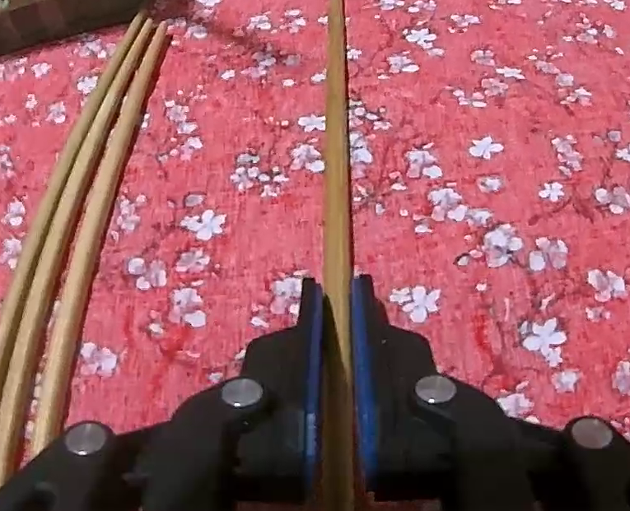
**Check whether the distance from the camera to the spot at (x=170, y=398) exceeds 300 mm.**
No.

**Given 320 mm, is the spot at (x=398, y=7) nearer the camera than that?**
Yes.

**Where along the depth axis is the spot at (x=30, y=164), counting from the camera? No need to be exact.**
~178 mm.

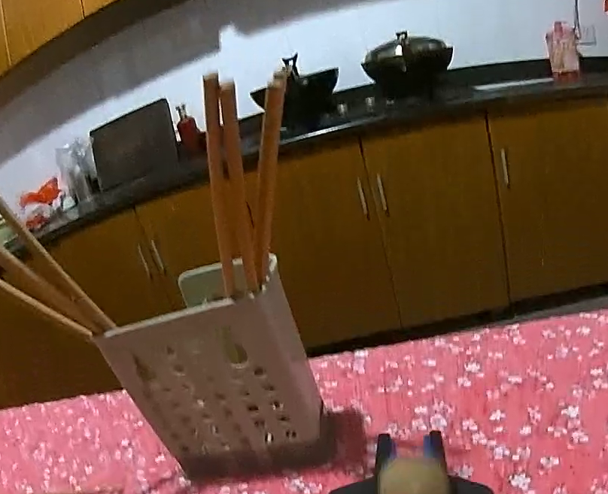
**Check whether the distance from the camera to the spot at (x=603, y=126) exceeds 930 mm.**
Yes.

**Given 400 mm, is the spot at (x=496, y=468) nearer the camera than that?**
Yes.

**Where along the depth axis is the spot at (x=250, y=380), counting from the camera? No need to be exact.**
~291 mm.

